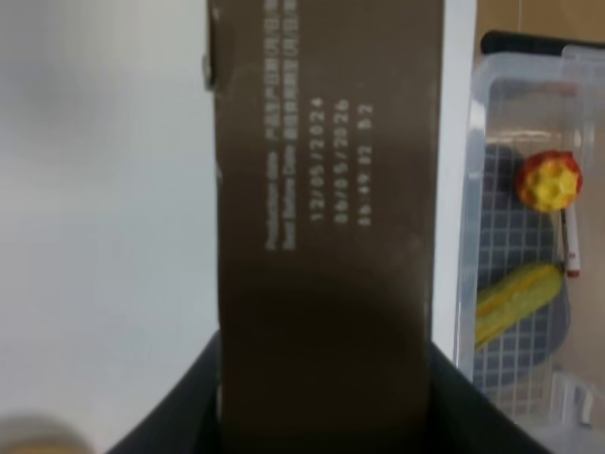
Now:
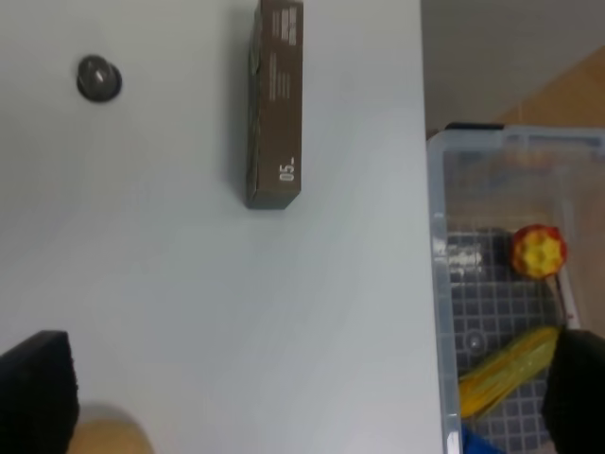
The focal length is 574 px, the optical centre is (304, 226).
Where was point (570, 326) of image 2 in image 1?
[570, 266]
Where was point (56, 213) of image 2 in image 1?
out of view
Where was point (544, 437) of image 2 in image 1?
[523, 375]
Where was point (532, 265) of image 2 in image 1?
[543, 199]
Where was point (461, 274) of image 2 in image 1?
hidden
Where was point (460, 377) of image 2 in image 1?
hidden
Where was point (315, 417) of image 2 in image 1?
hidden
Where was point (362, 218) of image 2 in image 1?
hidden
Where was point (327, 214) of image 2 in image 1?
hidden
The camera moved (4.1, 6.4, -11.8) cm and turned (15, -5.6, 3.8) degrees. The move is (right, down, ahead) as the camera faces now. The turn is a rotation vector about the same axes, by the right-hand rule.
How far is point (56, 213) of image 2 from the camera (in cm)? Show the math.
Match in image 1: out of view, so can't triangulate
Estimated depth ~ 44.6 cm
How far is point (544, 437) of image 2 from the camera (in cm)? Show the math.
Match in image 1: (523, 375)
Lens distortion: small
Without the rotation = (523, 375) rotated by (-15, 5.6, -3.8) degrees = (636, 543)
Parallax in y = 543 - 437 = 106 px
Pixels from centre = 543 - 226 = 317 px
Depth = (focal length * move down - pixels from centre * move ahead) / parallax = (574 * 6.4 - 317 * (-11.8)) / 106 = (3673.6 - (-3740.6)) / 106 = 7414.2 / 106 = 69.9 cm
